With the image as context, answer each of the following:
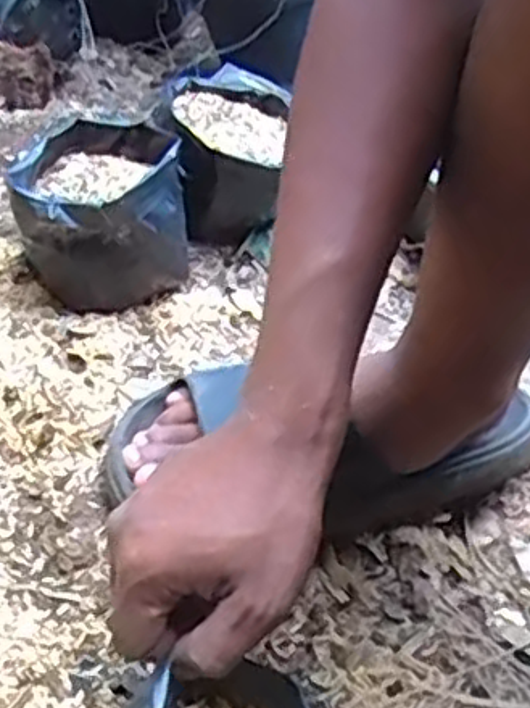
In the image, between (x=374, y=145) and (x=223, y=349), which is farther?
(x=223, y=349)

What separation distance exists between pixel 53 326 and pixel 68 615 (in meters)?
0.214

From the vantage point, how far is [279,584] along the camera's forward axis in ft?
1.210

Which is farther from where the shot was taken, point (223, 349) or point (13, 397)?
point (223, 349)

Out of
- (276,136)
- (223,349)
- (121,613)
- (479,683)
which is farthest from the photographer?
(276,136)

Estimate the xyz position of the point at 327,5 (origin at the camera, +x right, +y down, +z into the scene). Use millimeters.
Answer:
(26, -147, 408)

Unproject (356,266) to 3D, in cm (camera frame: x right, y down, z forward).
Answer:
(3.7, -3.5, 39.0)

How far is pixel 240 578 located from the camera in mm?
364

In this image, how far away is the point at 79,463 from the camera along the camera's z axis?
54.0 cm

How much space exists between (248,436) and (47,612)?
0.166 metres

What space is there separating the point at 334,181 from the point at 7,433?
256 mm

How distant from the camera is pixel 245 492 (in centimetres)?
37.4

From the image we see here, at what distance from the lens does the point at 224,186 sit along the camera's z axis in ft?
2.266

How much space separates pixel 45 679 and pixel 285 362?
0.653 ft

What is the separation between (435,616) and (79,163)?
38.6cm

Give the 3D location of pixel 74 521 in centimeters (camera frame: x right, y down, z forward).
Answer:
(-10.7, 9.4, 51.2)

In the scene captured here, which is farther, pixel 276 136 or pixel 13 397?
pixel 276 136

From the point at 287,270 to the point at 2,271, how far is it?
334 millimetres

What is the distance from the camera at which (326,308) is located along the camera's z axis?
385 millimetres

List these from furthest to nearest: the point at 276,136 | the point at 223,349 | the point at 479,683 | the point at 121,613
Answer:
the point at 276,136
the point at 223,349
the point at 479,683
the point at 121,613

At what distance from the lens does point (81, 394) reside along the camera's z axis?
0.566 m

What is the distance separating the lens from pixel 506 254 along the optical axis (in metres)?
0.420

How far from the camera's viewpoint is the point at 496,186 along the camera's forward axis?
15.71 inches
